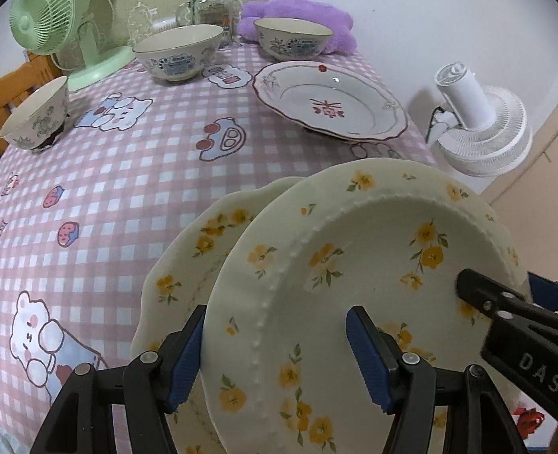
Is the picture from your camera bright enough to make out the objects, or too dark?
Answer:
Bright enough, evenly lit
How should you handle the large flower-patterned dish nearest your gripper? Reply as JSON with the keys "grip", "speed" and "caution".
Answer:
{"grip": "hold the rim firmly but gently", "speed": "slow", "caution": "it may chip or break, so avoid knocking it against the dish beneath"}
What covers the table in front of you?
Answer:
A checked cloth with cartoon prints
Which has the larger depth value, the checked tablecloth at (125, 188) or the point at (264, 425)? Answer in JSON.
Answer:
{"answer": "checked tablecloth at (125, 188)"}
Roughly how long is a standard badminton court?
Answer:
A standard badminton court is about 13.4 metres long.
